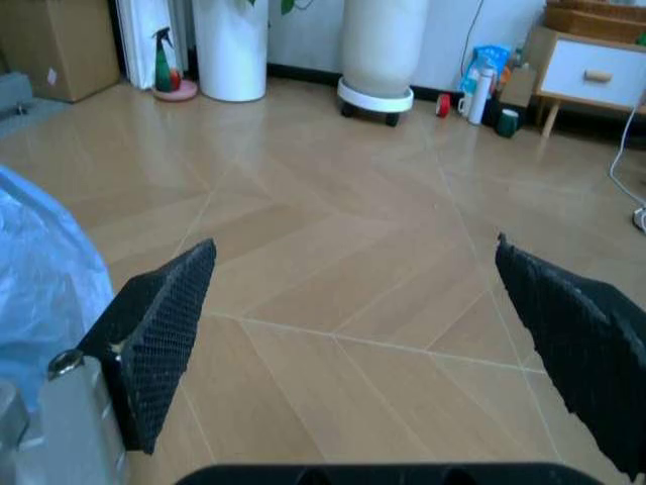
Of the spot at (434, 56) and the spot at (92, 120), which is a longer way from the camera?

spot at (434, 56)

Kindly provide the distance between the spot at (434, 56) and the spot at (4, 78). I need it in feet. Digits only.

6.5

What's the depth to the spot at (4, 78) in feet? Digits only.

3.8

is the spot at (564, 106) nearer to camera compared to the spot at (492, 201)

No.

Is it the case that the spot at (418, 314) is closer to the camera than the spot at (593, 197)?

Yes.

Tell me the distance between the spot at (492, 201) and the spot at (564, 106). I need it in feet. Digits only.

4.2

